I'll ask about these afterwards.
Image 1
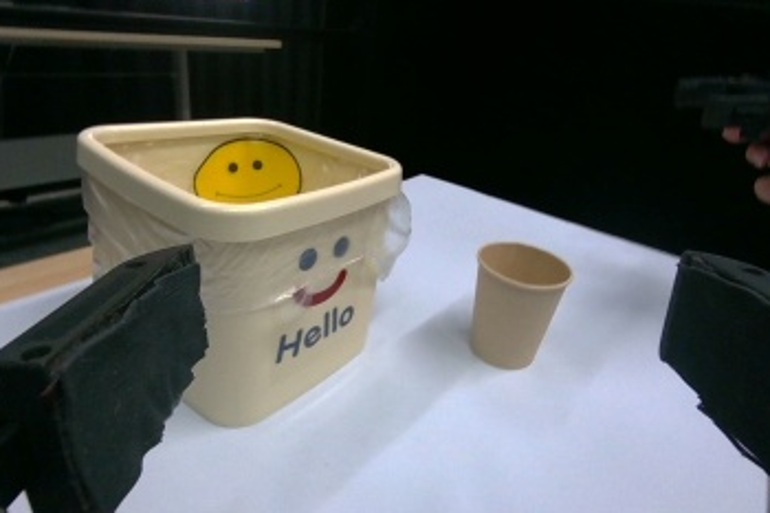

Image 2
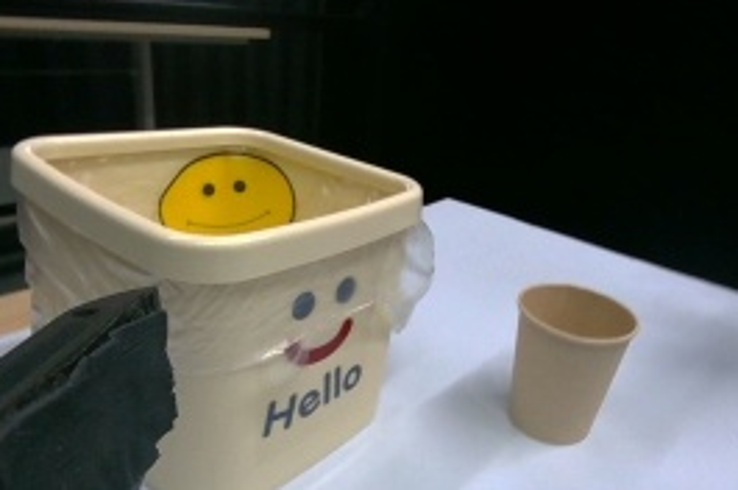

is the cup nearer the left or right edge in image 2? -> Right.
